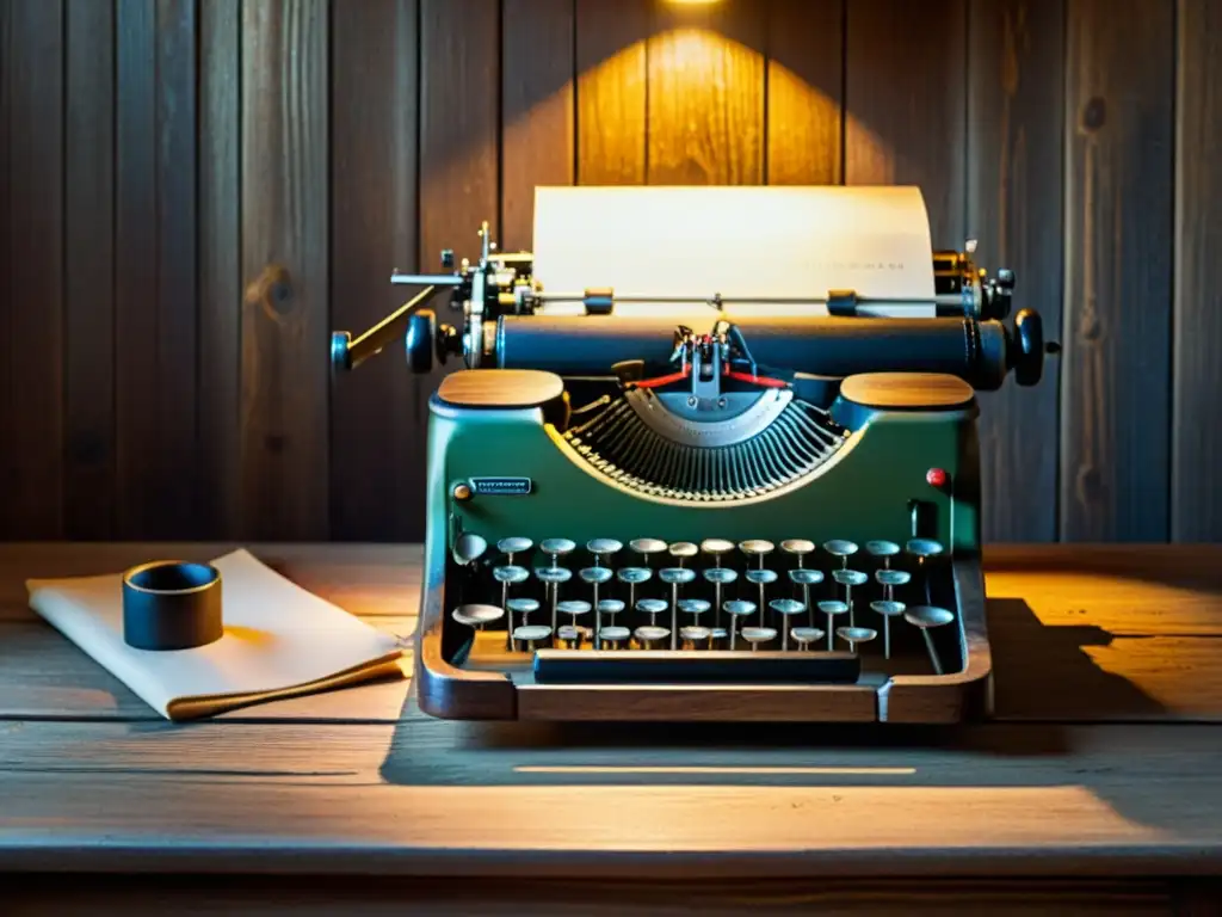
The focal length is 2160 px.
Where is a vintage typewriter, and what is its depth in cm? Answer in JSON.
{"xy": [703, 499], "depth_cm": 117.0}
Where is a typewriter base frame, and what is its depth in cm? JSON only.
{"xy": [717, 699], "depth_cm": 104.7}
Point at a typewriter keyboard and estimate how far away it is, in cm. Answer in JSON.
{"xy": [705, 601], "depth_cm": 112.5}
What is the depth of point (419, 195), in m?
1.562
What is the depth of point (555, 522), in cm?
115.6
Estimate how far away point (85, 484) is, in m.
1.599
